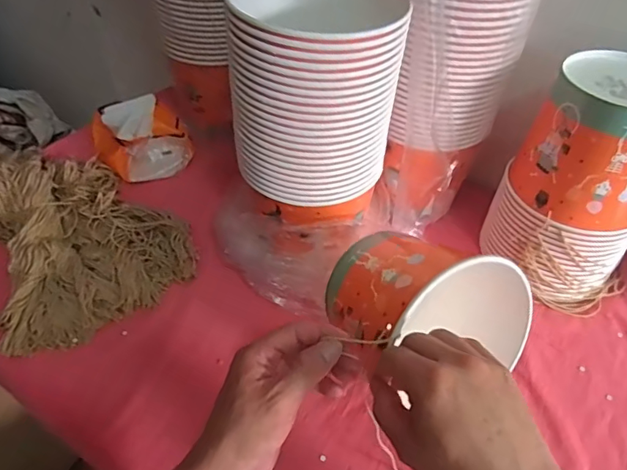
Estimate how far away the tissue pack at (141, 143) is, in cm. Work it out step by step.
Endpoints: (97, 155), (186, 130)
Real size ~ 13.9 cm
Size in pixels = sqrt((186 - 97)**2 + (155 - 130)**2) = 92 px
Focal length ~ 480 px
Depth = focal length * real size / size in pixels = 480 * 13.9 / 92 = 72.5 cm
